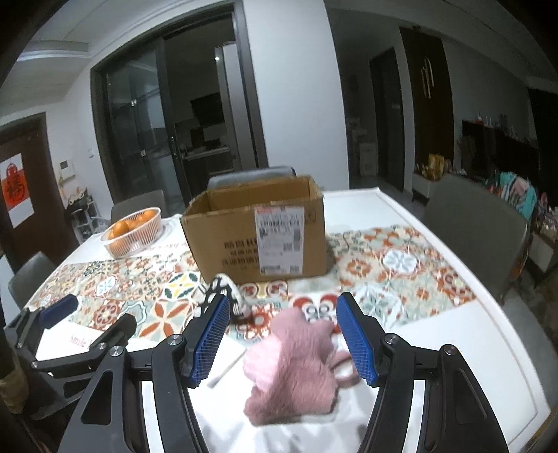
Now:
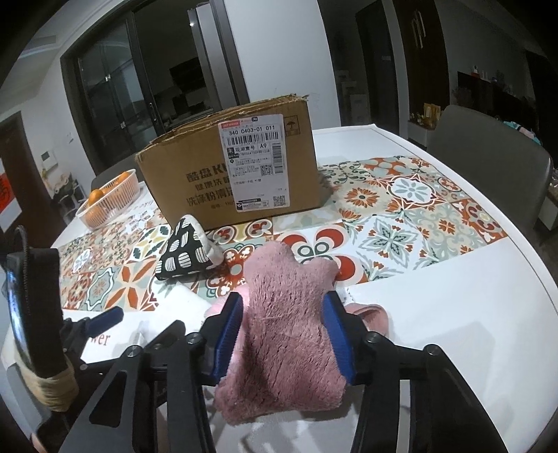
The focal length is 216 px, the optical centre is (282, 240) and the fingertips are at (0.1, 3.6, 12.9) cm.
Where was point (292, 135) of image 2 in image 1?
[310, 223]
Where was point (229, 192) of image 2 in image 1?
[256, 260]
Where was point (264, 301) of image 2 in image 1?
[289, 347]
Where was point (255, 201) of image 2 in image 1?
[275, 268]
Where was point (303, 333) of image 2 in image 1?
[310, 366]
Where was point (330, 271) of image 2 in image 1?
[329, 328]
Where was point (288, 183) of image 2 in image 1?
[302, 258]
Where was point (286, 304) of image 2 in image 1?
[301, 349]
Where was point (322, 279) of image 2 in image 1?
[323, 334]
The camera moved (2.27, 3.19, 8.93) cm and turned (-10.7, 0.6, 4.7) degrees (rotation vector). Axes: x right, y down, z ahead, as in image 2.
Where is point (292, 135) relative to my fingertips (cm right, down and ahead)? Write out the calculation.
In image 1: (310, 223)
Lens distortion: too large to triangulate
Depth by eye ≈ 22.4 cm
Right of the camera ≈ 1.2 cm
Down from the camera ≈ -12.0 cm
Offset = (right, down, depth) - fingertips = (1.2, -12.0, 22.4) - (0.1, 3.6, 12.9) = (1.1, -15.6, 9.5) cm
Would the fingertips close on that exact spot? no
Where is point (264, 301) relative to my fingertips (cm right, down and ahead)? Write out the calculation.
In image 1: (289, 347)
Lens distortion: too large to triangulate
Depth by eye ≈ 12.2 cm
Right of the camera ≈ -1.0 cm
Down from the camera ≈ 3.6 cm
Offset = (right, down, depth) - fingertips = (-1.0, 3.6, 12.2) - (0.1, 3.6, 12.9) = (-1.1, 0.0, -0.7) cm
Would the fingertips close on that exact spot? yes
